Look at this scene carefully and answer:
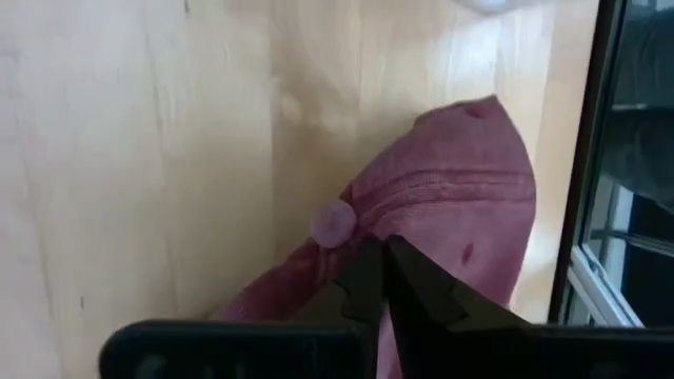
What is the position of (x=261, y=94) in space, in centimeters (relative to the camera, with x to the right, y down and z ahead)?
(-3.6, -4.5, 15.6)

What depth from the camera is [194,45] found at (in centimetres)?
14.1

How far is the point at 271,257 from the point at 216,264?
26mm

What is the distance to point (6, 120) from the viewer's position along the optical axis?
0.397 feet

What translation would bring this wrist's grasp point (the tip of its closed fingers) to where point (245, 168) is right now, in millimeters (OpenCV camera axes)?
(-54, -30, 49)

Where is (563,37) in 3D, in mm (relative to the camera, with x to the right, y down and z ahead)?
(155, -108, 233)

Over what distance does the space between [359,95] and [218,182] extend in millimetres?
83

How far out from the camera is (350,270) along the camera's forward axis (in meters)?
0.08

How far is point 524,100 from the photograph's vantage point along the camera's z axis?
22.9 centimetres

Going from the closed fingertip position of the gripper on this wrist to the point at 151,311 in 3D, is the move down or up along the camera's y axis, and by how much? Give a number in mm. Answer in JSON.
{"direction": "down", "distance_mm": 34}

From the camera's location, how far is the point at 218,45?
0.14 metres

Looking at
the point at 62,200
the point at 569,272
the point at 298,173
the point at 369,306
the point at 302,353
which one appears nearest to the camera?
the point at 302,353

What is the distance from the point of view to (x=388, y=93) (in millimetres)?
184

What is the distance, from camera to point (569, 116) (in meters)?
0.25

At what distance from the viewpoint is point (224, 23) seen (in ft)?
0.47

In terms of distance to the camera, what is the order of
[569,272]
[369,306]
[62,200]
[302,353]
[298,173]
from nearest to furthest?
[302,353]
[369,306]
[62,200]
[298,173]
[569,272]

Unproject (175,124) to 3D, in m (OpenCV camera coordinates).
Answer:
(-0.069, -0.029, 0.143)

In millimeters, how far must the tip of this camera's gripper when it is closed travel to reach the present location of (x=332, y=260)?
18

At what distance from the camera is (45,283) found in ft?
0.44

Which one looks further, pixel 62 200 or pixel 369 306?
pixel 62 200

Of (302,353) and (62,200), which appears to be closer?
(302,353)

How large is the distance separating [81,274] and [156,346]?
5.40 inches

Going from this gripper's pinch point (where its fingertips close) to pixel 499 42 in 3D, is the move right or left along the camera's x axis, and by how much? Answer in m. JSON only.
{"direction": "right", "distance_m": 0.089}

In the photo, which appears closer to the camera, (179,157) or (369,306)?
(369,306)

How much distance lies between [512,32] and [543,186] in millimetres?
114

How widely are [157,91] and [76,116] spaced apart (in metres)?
0.03

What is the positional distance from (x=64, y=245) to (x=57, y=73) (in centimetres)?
6.6
